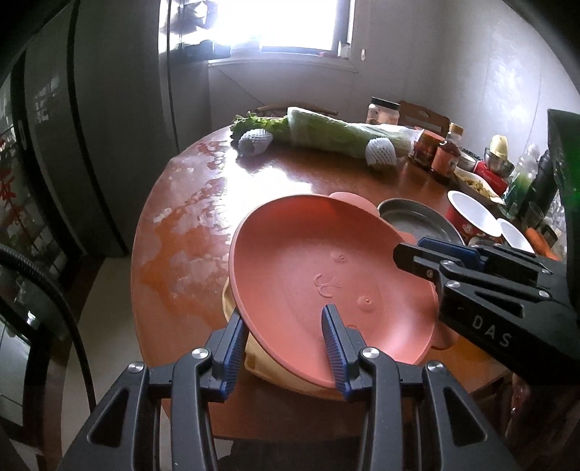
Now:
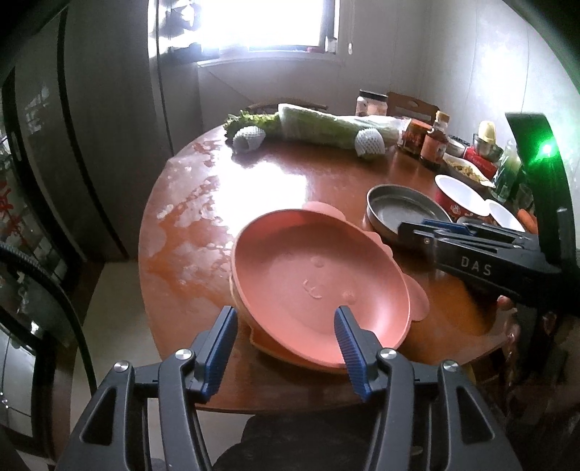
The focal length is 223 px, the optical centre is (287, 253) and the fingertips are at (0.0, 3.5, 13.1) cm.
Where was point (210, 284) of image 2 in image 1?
[203, 300]
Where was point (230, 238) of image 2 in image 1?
[228, 249]
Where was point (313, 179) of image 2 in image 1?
[321, 189]
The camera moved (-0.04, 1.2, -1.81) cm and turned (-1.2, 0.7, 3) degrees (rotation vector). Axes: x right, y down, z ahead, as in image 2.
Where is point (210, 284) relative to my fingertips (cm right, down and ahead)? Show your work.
In image 1: (203, 300)
Lens distortion: too large to triangulate
Estimated depth ≈ 20.3 cm
Right of the camera ≈ -7.4 cm
Down from the camera ≈ 3.0 cm
From the fingertips = (right, down, depth) − fingertips = (-7.4, 3.0, 20.3) − (0.0, 3.5, 13.1) = (-7.4, -0.5, 7.2) cm
Between the fingers? no
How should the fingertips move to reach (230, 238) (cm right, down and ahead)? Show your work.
In image 1: (228, 249)
Lens distortion: small
Without the rotation = (228, 249) rotated by (1.2, -0.7, -3) degrees = (225, 247)
Shift in y = 247 − 238 = 9 px, too small to triangulate
Estimated depth ≈ 24.6 cm
Right of the camera ≈ -6.5 cm
Down from the camera ≈ -1.6 cm
From the fingertips = (right, down, depth) − fingertips = (-6.5, -1.6, 24.6) − (0.0, 3.5, 13.1) = (-6.5, -5.1, 11.5) cm
Between the fingers? no
